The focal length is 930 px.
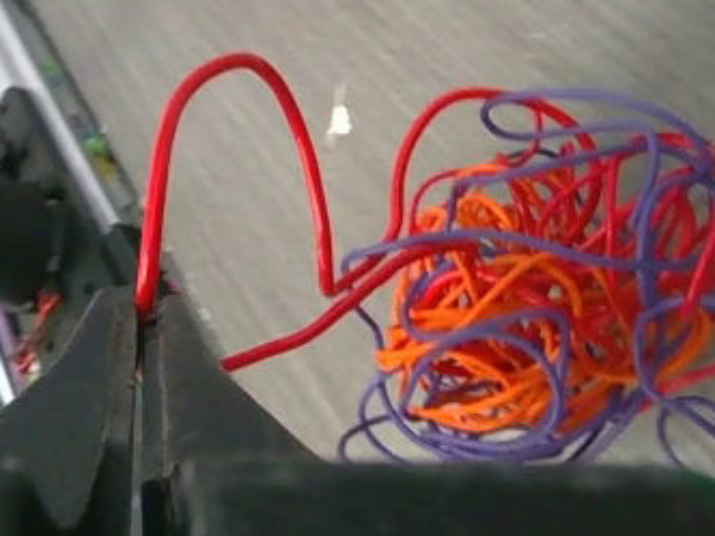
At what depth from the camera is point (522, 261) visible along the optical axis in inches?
8.53

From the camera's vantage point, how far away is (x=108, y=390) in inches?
3.78

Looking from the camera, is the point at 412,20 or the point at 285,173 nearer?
the point at 412,20

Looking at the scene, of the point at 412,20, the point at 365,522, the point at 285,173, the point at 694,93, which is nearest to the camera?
the point at 365,522

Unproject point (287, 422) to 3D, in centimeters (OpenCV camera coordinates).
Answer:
(-2.7, 5.6, 34.8)

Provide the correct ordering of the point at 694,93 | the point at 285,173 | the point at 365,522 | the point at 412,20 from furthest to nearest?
1. the point at 285,173
2. the point at 412,20
3. the point at 694,93
4. the point at 365,522

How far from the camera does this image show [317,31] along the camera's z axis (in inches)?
14.05

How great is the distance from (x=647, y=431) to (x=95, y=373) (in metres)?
0.197

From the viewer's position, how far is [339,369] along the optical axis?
336 millimetres

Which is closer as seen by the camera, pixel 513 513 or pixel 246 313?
pixel 513 513

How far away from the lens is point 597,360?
21.9 cm

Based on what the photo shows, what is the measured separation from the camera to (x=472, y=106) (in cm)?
31.1

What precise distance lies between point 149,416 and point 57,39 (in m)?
0.437

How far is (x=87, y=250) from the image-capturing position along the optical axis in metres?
0.423

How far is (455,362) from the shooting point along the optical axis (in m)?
0.220

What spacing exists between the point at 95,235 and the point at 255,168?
10.2cm

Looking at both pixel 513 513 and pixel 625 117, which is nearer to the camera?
pixel 513 513

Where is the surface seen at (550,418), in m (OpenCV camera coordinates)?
(0.040, 0.032, 0.219)

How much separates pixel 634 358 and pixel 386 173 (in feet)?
0.448

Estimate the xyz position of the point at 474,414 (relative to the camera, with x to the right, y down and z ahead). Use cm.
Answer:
(2.5, 3.2, 22.1)

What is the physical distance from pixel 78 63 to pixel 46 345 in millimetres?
148

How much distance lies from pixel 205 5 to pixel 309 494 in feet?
1.292

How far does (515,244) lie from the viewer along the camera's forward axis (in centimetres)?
21.8
